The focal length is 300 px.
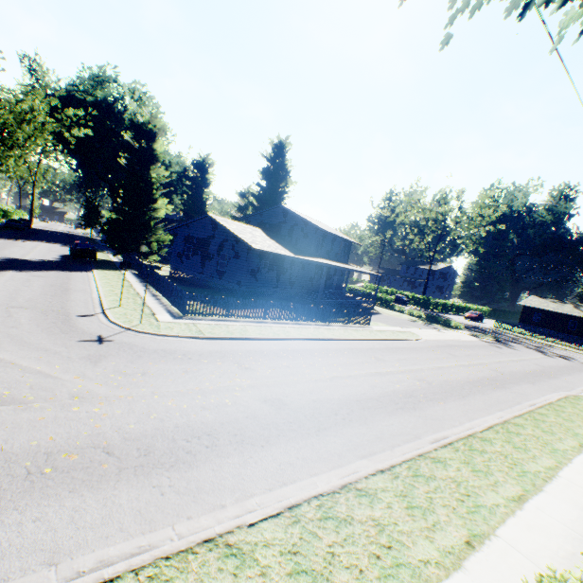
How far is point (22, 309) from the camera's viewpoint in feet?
40.2

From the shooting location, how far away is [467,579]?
4.38m

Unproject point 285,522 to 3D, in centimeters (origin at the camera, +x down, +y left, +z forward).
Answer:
(361, 10, 473)

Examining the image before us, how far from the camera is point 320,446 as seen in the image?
710 centimetres

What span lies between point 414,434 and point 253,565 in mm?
6026

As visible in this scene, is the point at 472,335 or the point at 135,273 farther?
the point at 472,335

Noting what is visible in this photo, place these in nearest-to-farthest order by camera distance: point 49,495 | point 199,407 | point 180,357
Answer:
point 49,495
point 199,407
point 180,357

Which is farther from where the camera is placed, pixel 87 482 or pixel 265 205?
pixel 265 205

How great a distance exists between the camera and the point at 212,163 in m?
59.3

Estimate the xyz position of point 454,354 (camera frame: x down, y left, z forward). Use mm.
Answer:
(4313, -11188, 20623)

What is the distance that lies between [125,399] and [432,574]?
691 cm

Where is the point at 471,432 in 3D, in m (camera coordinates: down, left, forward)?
(4.27, -5.44, 9.09)

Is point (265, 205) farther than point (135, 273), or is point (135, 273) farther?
point (265, 205)

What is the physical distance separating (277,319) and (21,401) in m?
13.9

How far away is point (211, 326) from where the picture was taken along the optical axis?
49.0 ft

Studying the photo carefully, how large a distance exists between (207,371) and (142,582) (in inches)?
256

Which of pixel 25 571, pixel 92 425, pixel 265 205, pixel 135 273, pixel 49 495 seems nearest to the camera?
pixel 25 571

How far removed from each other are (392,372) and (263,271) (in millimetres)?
17098

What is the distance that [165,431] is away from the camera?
257 inches

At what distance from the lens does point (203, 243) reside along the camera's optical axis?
28.7 meters

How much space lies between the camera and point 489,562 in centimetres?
474

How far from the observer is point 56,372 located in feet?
26.2

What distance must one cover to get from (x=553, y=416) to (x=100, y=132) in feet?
225
